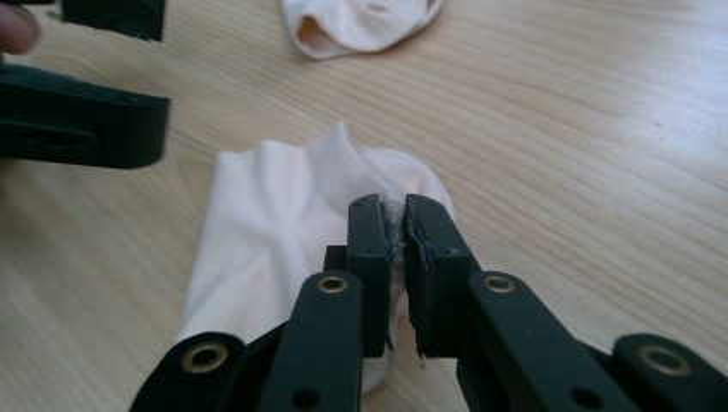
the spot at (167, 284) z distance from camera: 13.6 cm.
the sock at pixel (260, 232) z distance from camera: 12.3 cm.
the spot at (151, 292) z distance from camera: 13.5 cm.
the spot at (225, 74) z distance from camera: 20.0 cm.
